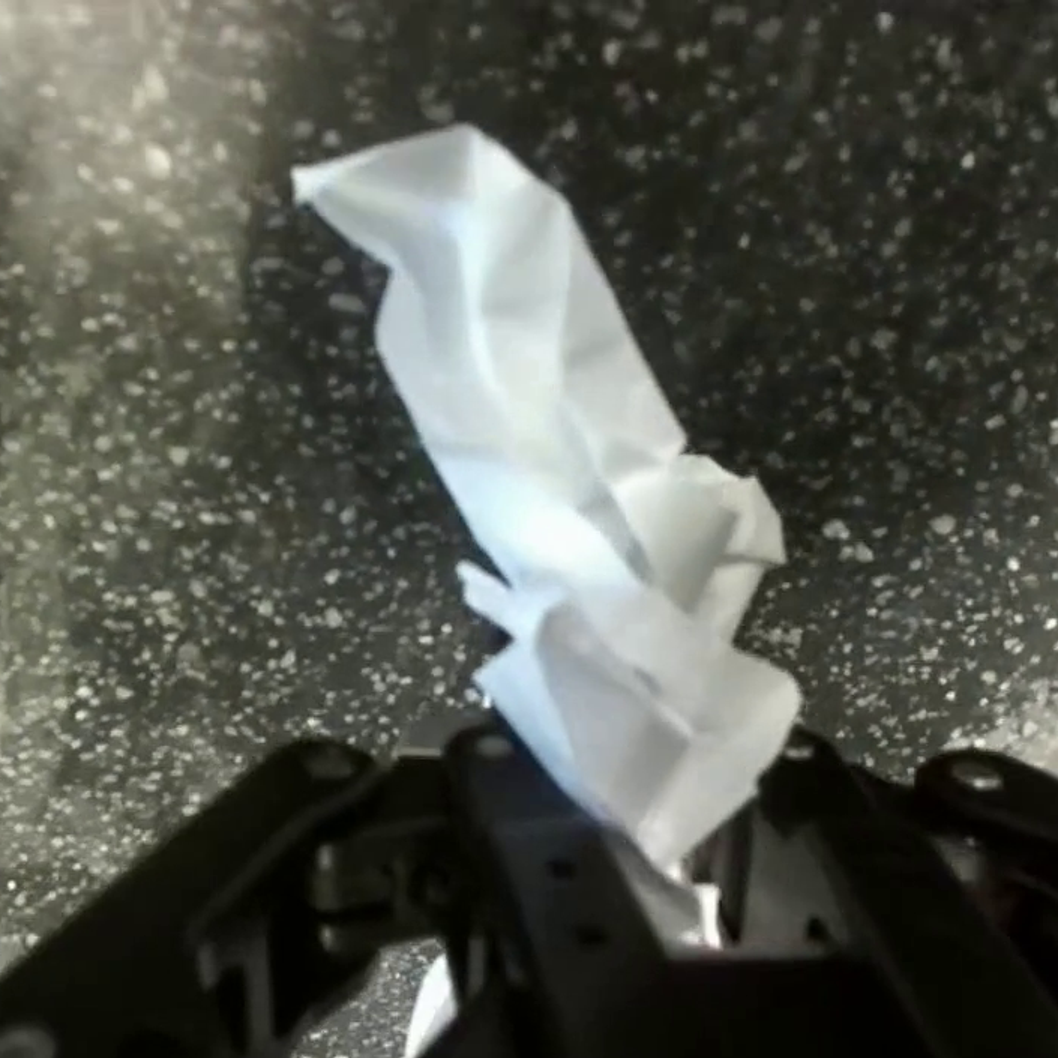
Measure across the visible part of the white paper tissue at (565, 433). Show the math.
True size: about 8.8 cm
Edges: (451, 127), (713, 829)
Size in pixels = sqrt((713 - 451)^2 + (829 - 127)^2) = 749 px
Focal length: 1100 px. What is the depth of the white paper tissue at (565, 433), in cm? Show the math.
Distance from the camera = focal length * true size / size in pixels = 1100 * 8.8 / 749 = 12.9 cm
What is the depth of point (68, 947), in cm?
9.2
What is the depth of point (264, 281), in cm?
14.3
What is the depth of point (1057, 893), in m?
0.114
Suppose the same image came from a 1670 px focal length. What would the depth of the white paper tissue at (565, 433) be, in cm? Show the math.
Distance from the camera = focal length * true size / size in pixels = 1670 * 8.8 / 749 = 19.6 cm
